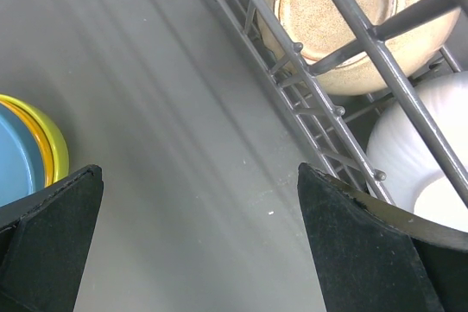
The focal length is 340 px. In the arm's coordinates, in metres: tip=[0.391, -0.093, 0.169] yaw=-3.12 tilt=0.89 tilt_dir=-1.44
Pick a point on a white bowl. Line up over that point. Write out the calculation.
White bowl: at (419, 187)
Spot straight below the gripper: (223, 153)
Gap right in the image ≈ 0.111 m
Gap up in the image ≈ -0.012 m
Image right, in the arm's axes = (cos(yaw), sin(yaw)) = (cos(-3.12), sin(-3.12)) = (-1.000, -0.022)
Image up, in the arm's axes = (-sin(yaw), cos(yaw)) = (0.022, -1.000)
Move = gap right × image right + gap up × image up = 0.111 × (-1.000, -0.022) + (-0.012) × (0.022, -1.000) = (-0.111, 0.010) m
Target = tip + move = (0.391, -0.093) + (-0.111, 0.010) = (0.280, -0.083) m
Length of the move = √((-0.111)² + 0.010²) = 0.111 m
Lined up before moving (within 0.02 m)? 0.111 ≥ 0.02, so no
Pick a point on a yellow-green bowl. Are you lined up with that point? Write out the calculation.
Yellow-green bowl: at (54, 135)
Spot straight below the gripper: (223, 153)
Gap right in the image ≈ -0.126 m
Gap up in the image ≈ 0.016 m
Image right, in the arm's axes = (cos(yaw), sin(yaw)) = (cos(-3.12), sin(-3.12)) = (-1.000, -0.022)
Image up, in the arm's axes = (-sin(yaw), cos(yaw)) = (0.022, -1.000)
Move = gap right × image right + gap up × image up = -0.126 × (-1.000, -0.022) + 0.016 × (0.022, -1.000) = (0.126, -0.013) m
Target = tip + move = (0.391, -0.093) + (0.126, -0.013) = (0.517, -0.106) m
Length of the move = √(0.126² + (-0.013)²) = 0.127 m
Lined up (within 0.02 m)? 0.127 ≥ 0.02, so no
